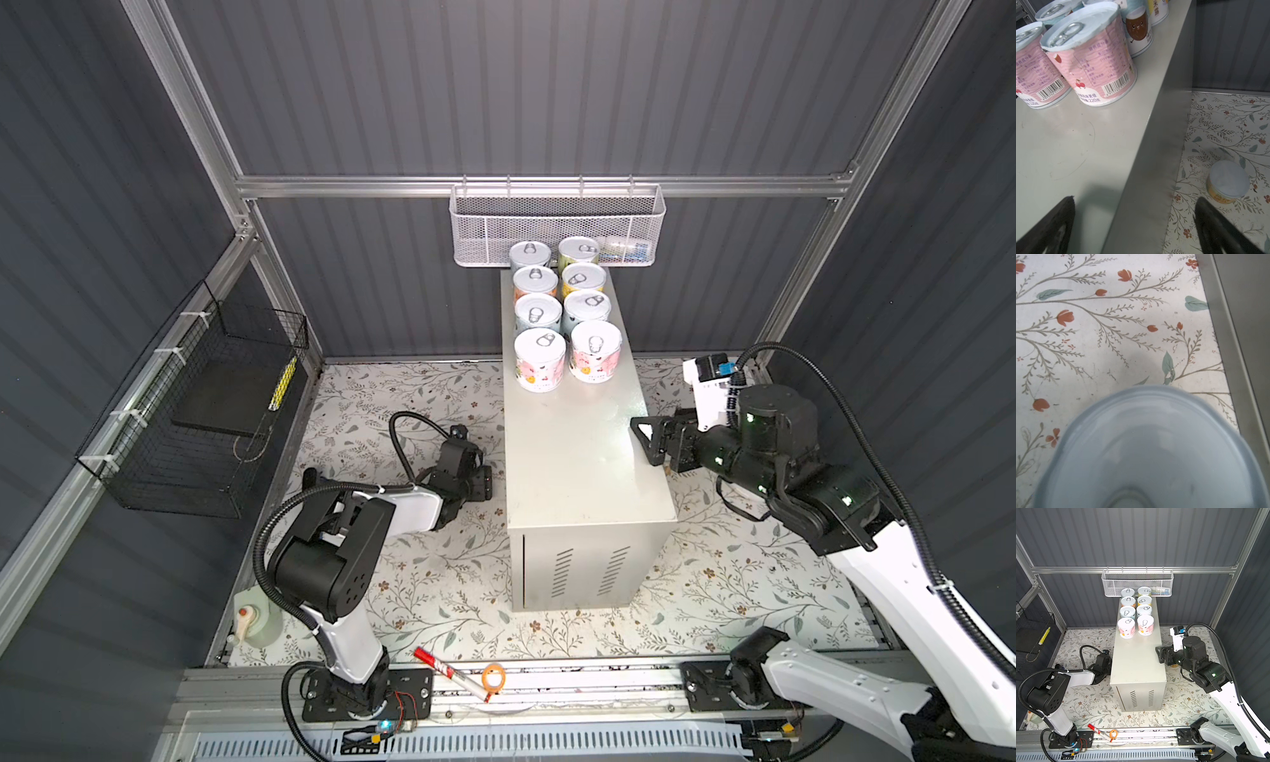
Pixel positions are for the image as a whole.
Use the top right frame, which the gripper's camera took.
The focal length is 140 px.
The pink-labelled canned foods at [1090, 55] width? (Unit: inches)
About 2.5 inches.

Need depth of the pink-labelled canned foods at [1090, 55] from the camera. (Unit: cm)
About 11.3 centimetres.

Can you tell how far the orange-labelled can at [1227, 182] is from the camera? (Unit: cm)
About 30.9 centimetres.

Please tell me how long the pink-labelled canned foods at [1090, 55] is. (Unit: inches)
About 3.7 inches.

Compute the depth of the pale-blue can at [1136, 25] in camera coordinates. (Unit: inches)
About 6.5 inches.

